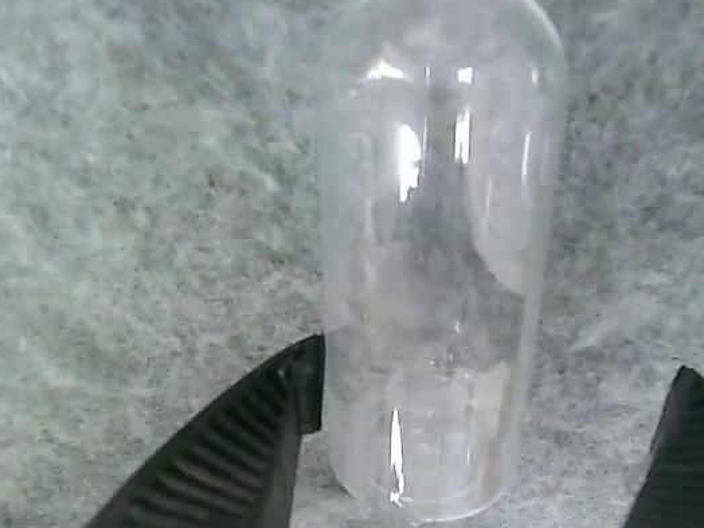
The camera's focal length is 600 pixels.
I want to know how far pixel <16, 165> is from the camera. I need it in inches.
5.3 inches.
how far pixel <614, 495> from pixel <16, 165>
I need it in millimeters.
They're about 169 millimeters apart.
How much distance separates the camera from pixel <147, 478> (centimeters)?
It's 9.0 centimeters away.
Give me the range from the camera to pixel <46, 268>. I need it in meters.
0.144 meters or so.
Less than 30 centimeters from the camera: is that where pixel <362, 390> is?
yes
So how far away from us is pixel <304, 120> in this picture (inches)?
Pixel <304, 120> sits about 4.9 inches away.
